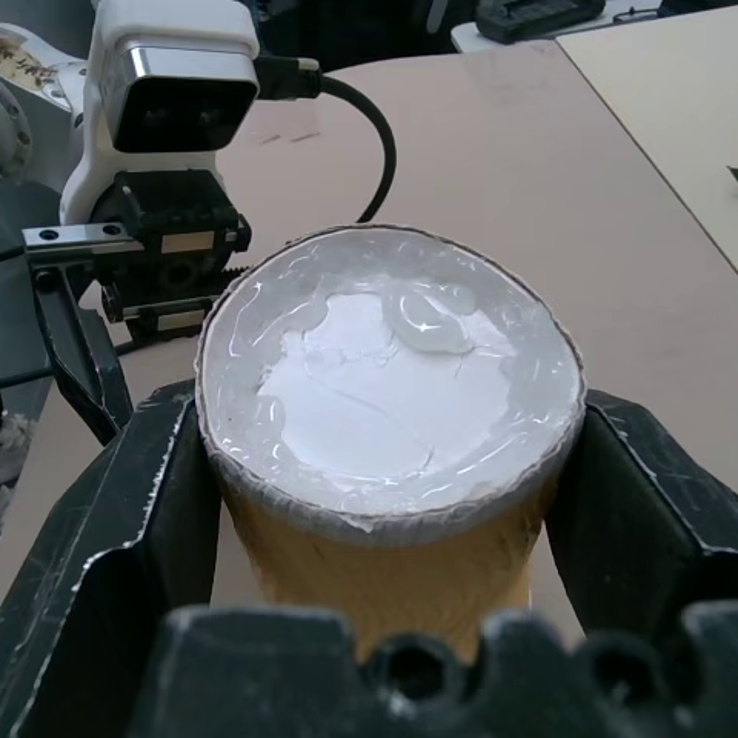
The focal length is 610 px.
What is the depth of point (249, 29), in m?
0.18
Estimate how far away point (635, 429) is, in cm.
7.7
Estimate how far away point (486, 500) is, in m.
0.07
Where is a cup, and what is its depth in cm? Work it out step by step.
Pixel: (392, 391)
Opposite edges: (197, 386), (552, 493)
Span in the image = sqrt((552 - 197)**2 + (493 - 386)**2) = 371 px
Real span ~ 5.1 cm
Distance = focal length * real span / span in the image = 610 * 5.1 / 371 = 8.4 cm
